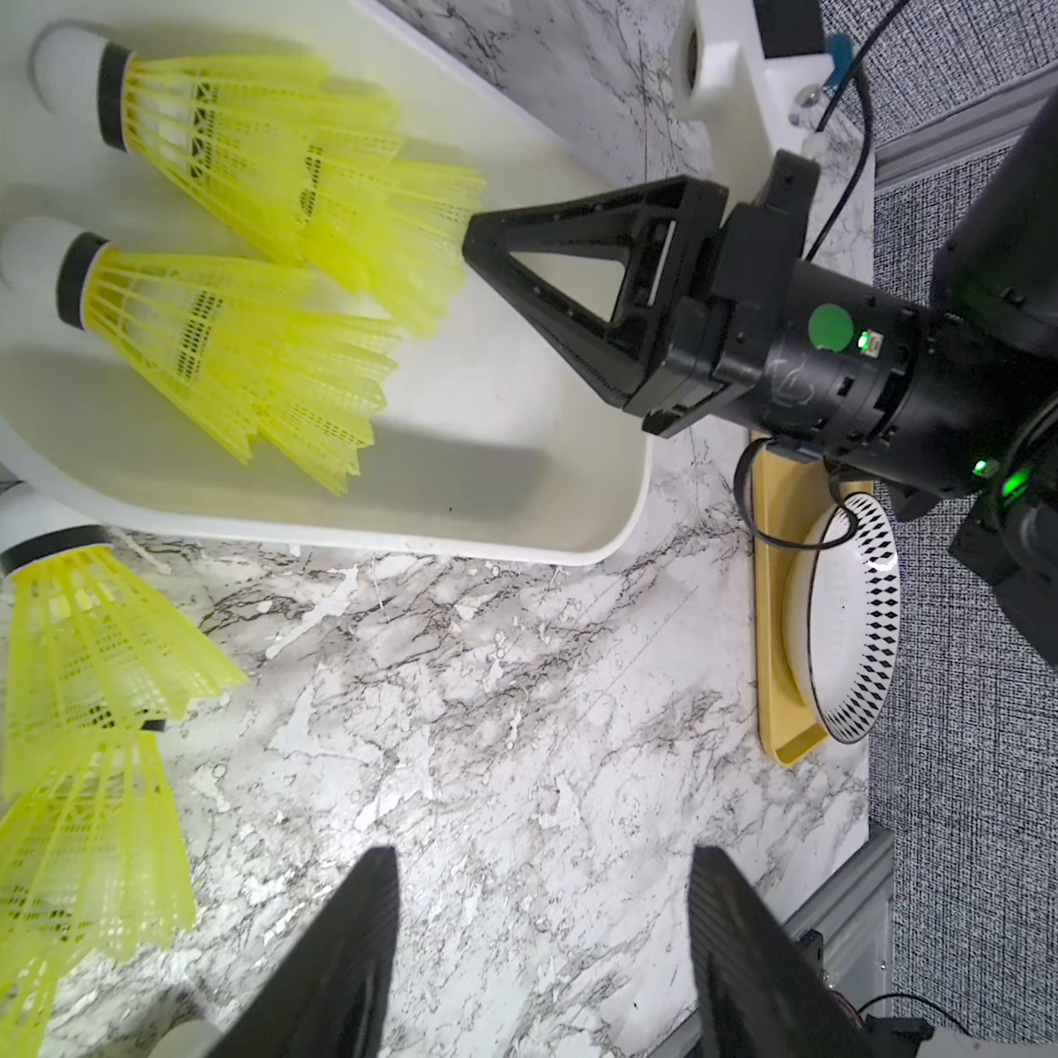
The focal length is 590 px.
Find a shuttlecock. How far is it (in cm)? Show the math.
Pixel: (279, 152)
Edge pixels: (220, 219), (304, 56)
Apparent size = √((304 − 220)² + (219 − 56)²) = 183 px
True size ≈ 5.9 cm
Distance from the camera = focal length × true size / apparent size = 590 × 5.9 / 183 = 19.0 cm
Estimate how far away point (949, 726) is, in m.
0.660
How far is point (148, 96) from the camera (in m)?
0.182
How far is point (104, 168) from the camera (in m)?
0.193
